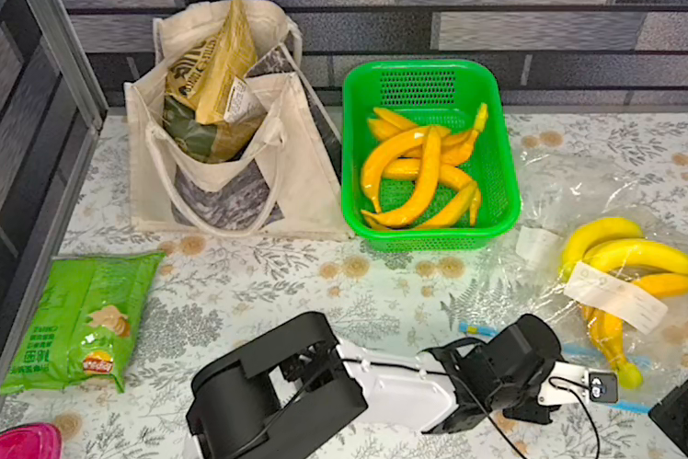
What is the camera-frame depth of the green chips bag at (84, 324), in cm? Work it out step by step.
Real size ≈ 14.5 cm
Edges: (32, 308), (135, 339)
Apparent size = sqrt((135 - 32)^2 + (339 - 308)^2) = 108 px
Focal length ≈ 670 px
Depth = focal length * real size / apparent size = 670 * 14.5 / 108 = 90.0 cm
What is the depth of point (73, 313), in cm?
90.5
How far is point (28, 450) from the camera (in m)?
0.752
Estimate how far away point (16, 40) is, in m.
1.018
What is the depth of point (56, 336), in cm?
88.4
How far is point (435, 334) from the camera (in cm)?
95.6
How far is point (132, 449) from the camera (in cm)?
85.5
